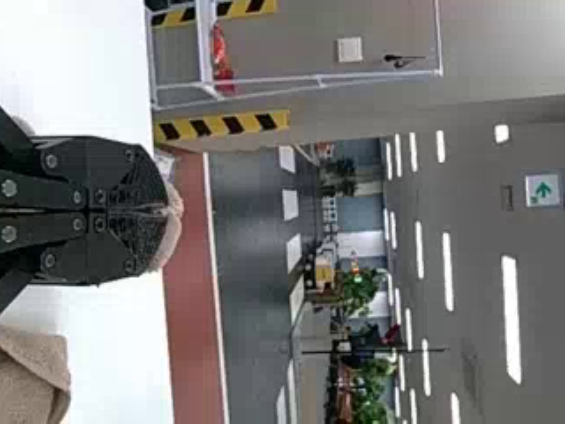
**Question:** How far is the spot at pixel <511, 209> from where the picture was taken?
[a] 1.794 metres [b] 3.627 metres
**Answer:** b

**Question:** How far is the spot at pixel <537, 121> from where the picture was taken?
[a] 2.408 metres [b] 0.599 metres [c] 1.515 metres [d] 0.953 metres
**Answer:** a

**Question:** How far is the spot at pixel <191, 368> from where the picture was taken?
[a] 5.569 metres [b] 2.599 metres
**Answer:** b

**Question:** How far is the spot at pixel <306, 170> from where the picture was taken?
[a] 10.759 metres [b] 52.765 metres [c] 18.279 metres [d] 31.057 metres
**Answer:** a

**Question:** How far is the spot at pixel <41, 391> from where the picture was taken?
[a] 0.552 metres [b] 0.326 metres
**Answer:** b

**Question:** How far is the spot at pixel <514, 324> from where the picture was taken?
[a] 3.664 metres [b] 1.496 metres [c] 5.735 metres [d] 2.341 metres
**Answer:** a

